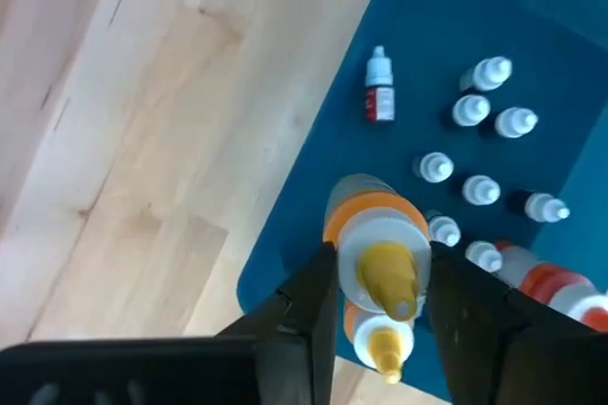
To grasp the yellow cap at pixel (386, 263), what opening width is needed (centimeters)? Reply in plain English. The yellow cap at pixel (386, 263) has a width of 1.5 cm.
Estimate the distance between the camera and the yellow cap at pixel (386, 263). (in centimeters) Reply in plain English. The photo places the yellow cap at pixel (386, 263) at a depth of 9.5 cm.
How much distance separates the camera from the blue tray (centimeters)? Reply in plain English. The blue tray lies at roughly 24.1 cm from the camera.
